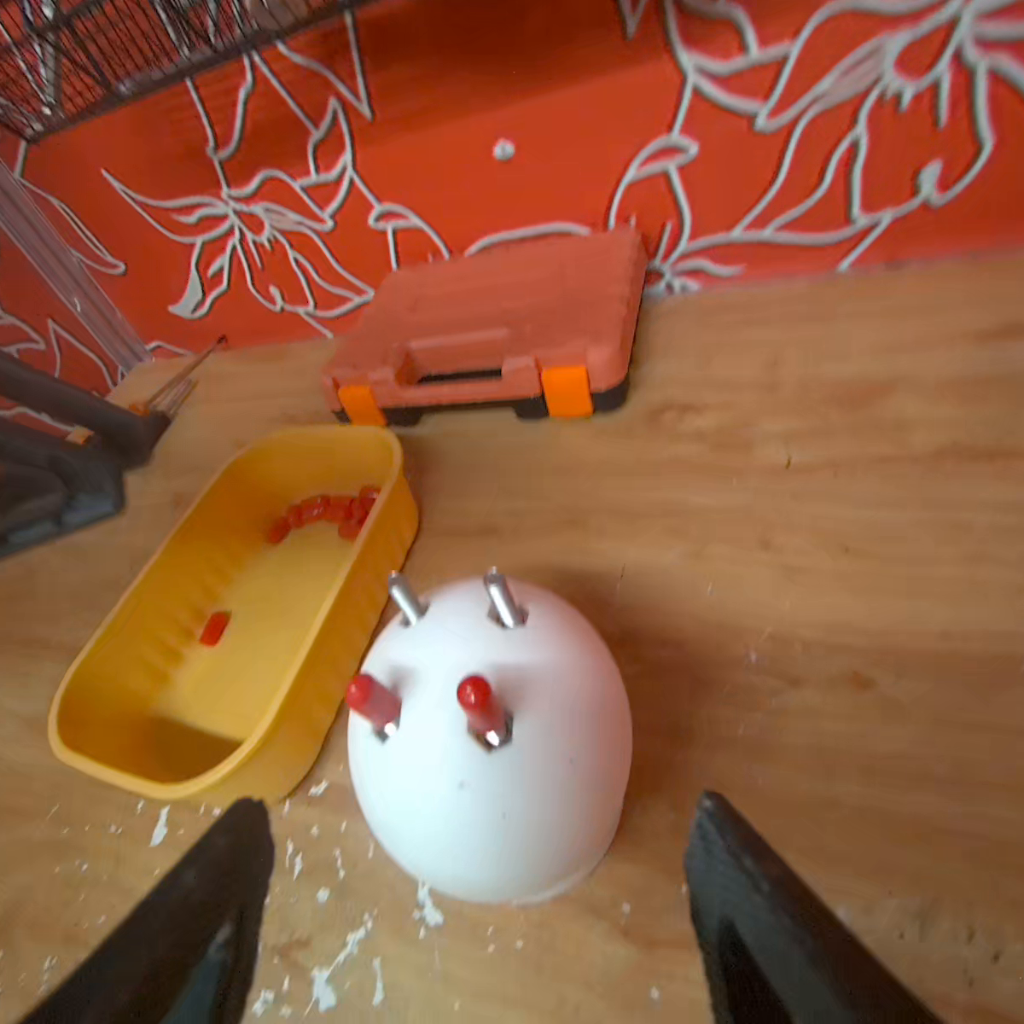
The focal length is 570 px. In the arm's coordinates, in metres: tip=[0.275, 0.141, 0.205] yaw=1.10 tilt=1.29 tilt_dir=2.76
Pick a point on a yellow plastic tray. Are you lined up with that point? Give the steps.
Yellow plastic tray: pixel (176, 719)
Where the gripper would land, going straight down: (633, 1011)
Error right in the picture ≈ -0.275 m
Error up in the picture ≈ 0.148 m
Picture right, in the arm's axes = (cos(yaw), sin(yaw)) = (cos(1.10), sin(1.10)) = (0.454, 0.891)
Picture up, in the arm's axes = (-sin(yaw), cos(yaw)) = (-0.891, 0.454)
Move = error right · picture right + error up · picture up = -0.275 · (0.454, 0.891) + 0.148 · (-0.891, 0.454) = (-0.257, -0.178) m
New position = tip + move = (0.275, 0.141) + (-0.257, -0.178) = (0.018, -0.037) m
Length of the move = √((-0.257)² + (-0.178)²) = 0.313 m
Lined up (within 0.02 m)? 0.313 ≥ 0.02, so no
